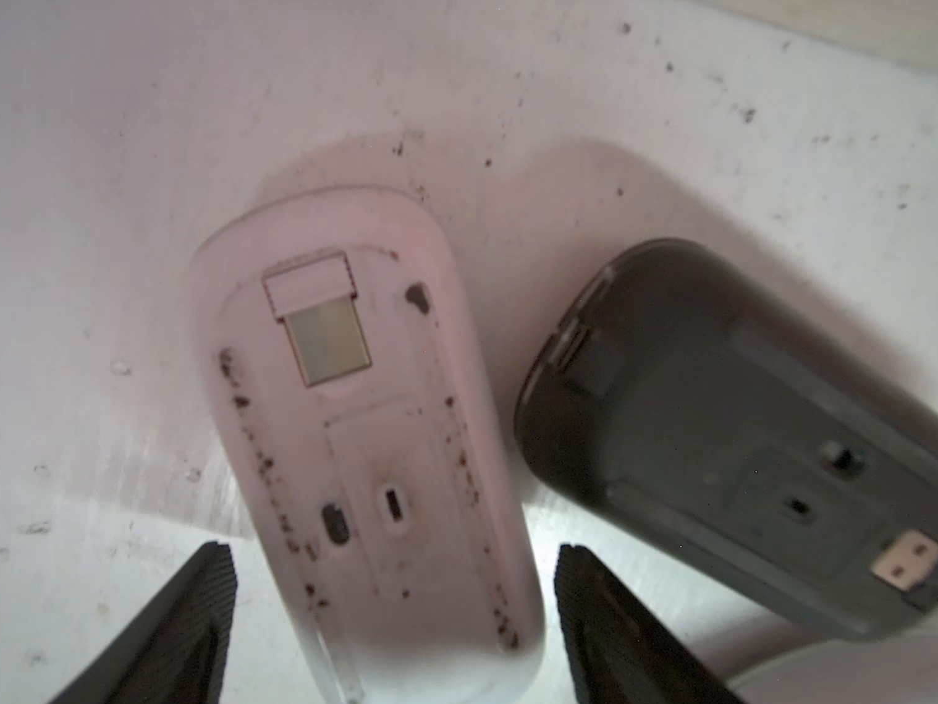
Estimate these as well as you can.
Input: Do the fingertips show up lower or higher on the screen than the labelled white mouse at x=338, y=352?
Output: In the photo, the fingertips appear lower than the labelled white mouse at x=338, y=352.
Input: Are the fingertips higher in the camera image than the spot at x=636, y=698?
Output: Yes.
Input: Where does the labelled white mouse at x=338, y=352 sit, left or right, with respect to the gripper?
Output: With respect to the fingers, the labelled white mouse at x=338, y=352 is located on the left.
